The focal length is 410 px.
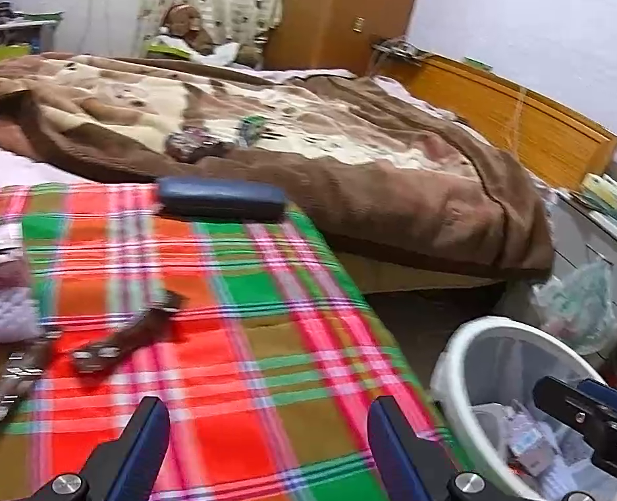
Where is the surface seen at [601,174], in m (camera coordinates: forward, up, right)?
(1.154, 0.305, 1.049)

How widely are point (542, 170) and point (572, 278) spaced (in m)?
0.594

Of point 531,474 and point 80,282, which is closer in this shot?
point 80,282

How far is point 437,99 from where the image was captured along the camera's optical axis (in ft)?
6.077

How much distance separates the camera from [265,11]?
2.404 meters

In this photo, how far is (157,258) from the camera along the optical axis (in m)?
0.336

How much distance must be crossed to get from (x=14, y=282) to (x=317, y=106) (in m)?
1.389

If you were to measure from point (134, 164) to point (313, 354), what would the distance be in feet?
1.562

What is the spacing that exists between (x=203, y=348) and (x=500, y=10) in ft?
6.820

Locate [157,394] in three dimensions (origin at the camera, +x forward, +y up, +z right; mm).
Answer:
(221, -86, -90)

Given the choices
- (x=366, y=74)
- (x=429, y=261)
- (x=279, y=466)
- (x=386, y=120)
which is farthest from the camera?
(x=366, y=74)

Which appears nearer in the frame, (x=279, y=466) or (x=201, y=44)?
(x=279, y=466)

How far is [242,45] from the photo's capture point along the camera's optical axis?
250.8cm

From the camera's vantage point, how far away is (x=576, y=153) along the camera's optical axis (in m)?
1.236

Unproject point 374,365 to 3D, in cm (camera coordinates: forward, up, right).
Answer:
(29.3, -8.5, 5.0)

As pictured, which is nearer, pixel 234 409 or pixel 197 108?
pixel 234 409

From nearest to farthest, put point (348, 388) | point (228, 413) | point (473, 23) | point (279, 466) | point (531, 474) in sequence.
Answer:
point (279, 466) → point (228, 413) → point (348, 388) → point (531, 474) → point (473, 23)

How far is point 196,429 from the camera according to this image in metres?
0.209

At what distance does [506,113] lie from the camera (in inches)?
59.27

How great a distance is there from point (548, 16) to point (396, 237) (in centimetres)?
146.1

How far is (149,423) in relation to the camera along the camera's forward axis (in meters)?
0.094

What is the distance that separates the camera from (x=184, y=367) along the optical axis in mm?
246

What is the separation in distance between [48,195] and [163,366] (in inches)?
10.99
